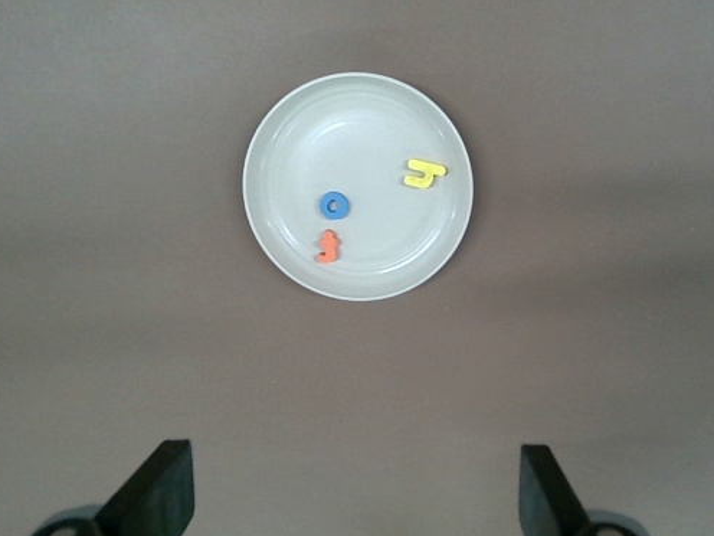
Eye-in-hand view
At what distance from the camera does the spot at [189, 533] appear? Roughly is fine. Write numbers in words. sixty-five centimetres
Camera distance of the spot at [369, 496]? Roughly is fine. Write numbers in words. sixty-one centimetres
What's the difference between how far the spot at [711, 457] is and how far the spot at [480, 137] is from the camera? Roughly is fine. Write numbers in words. eight centimetres
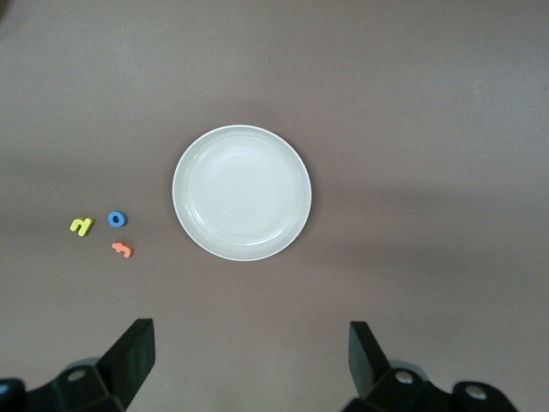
At what distance from the camera does the spot at [333, 279] appear? Roughly is fine. Write numbers in words. fifty-two centimetres
Camera distance of the spot at [461, 126]? Roughly is fine. Write numbers in words. forty-six centimetres
What's the difference between how far the spot at [28, 322] is and how far the spot at [255, 93] is from the camera? Roughly is fine. Write numbers in words. eleven centimetres
